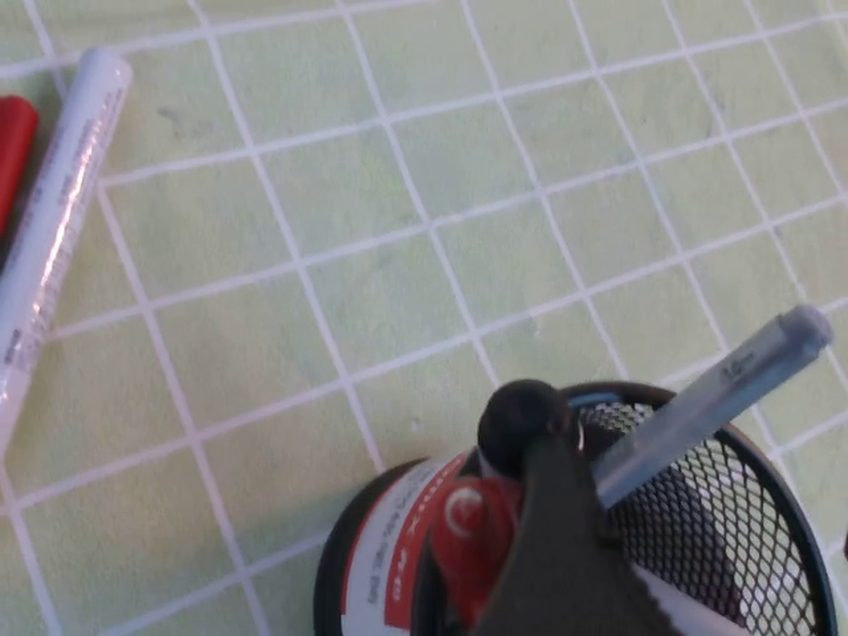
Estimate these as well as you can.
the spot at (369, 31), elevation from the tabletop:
0.000m
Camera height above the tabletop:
0.233m
